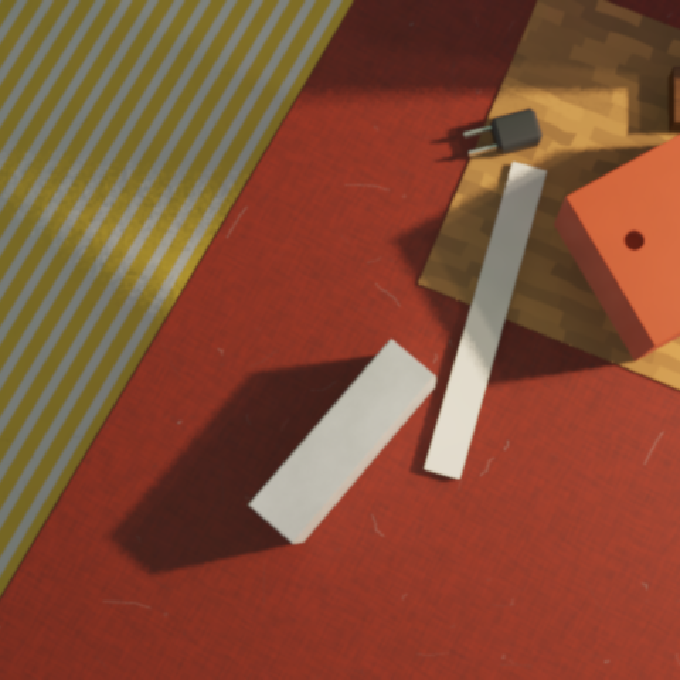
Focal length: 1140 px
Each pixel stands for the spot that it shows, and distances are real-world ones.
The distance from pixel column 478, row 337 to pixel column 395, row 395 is 8.1 centimetres.
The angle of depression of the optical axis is 80°.
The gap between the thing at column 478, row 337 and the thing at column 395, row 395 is 0.8 centimetres.
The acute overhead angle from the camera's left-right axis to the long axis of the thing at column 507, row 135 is 14°.
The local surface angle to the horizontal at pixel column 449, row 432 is 0°.
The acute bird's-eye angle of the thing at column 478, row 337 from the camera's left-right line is 73°.
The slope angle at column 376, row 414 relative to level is 0°.
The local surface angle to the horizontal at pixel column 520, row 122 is 1°.
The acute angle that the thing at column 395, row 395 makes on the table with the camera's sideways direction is 49°.
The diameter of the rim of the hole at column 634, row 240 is 1.2 centimetres.
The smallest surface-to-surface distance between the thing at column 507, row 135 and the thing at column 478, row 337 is 0.6 centimetres.
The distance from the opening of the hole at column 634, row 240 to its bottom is 0.8 centimetres.
